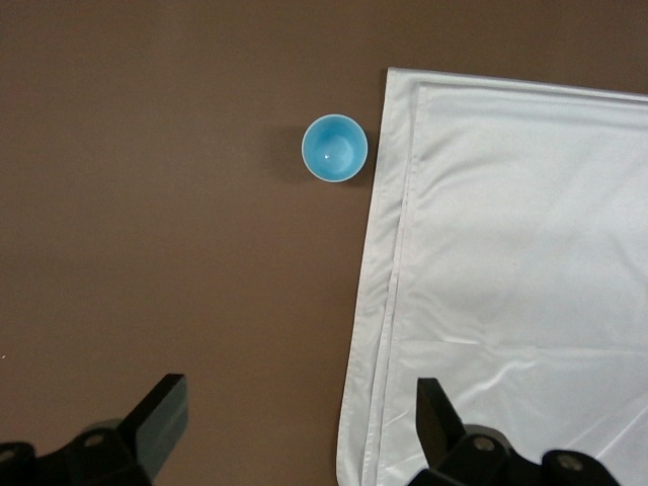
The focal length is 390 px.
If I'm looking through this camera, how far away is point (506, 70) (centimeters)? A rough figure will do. Roughly 52 centimeters from the viewpoint.
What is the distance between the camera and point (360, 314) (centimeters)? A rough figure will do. 56 centimeters.
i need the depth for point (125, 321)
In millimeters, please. Looks like 571 millimeters.
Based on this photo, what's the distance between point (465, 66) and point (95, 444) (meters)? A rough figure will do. roughly 0.56 meters
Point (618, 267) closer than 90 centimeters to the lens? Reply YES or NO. YES
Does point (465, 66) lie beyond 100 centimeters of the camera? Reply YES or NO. NO
